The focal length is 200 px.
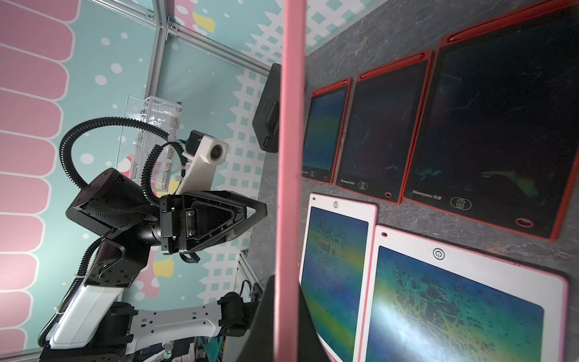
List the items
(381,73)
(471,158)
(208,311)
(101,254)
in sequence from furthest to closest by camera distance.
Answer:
(208,311) > (381,73) > (101,254) > (471,158)

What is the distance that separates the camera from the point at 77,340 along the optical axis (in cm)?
32.4

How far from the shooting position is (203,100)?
76.0 cm

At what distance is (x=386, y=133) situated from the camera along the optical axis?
1.136ft

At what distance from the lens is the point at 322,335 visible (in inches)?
15.98

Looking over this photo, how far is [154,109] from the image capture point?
58.4cm

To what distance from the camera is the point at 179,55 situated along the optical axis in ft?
2.326

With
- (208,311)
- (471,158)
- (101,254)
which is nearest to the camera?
(471,158)

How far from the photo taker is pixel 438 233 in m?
0.264

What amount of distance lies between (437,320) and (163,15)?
0.896 m

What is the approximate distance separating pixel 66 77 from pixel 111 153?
0.223 m

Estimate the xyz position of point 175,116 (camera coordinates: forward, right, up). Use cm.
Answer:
(61.0, -32.9, 16.6)

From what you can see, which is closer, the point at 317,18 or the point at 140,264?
the point at 140,264

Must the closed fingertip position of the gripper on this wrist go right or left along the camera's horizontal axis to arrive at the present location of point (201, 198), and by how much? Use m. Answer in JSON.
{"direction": "left", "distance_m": 0.099}

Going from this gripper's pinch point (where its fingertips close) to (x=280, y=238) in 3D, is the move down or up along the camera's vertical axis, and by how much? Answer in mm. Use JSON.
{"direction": "up", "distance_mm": 35}

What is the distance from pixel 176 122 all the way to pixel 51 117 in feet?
1.132

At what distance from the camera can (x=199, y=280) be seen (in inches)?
32.43

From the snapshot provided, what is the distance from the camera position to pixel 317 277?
44.6 cm

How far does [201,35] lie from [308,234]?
72.1cm

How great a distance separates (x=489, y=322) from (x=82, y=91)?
0.986 meters

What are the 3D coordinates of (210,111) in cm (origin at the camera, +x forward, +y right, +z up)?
(77.6, -28.4, 22.9)

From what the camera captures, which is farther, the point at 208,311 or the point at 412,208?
the point at 208,311

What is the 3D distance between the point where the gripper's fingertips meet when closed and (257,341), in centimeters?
3.7

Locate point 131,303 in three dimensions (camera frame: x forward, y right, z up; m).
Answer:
(0.722, -0.547, -0.426)

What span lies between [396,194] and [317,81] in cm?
36.8

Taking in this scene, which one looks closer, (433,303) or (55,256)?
(433,303)

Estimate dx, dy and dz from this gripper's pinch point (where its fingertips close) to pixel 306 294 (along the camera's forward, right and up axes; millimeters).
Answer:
(374, 49, -206)
